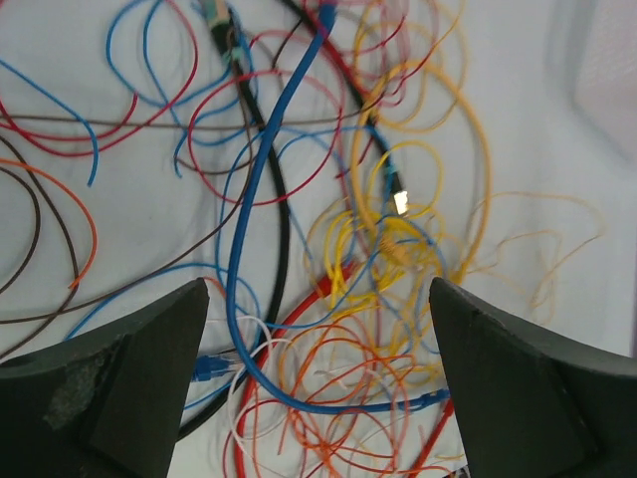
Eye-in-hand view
Checking: how far is point (151, 189) from my camera right now in centimeters? Round it.

About 22cm

Give me the direct distance from point (182, 185) to point (568, 104). I need it in centimeters. Round it.

About 44cm

i need the depth for point (621, 219)
I need it in centimeters. Round it.

About 54cm

Next: point (556, 169) or point (182, 185), which is closer to the camera?

Point (182, 185)

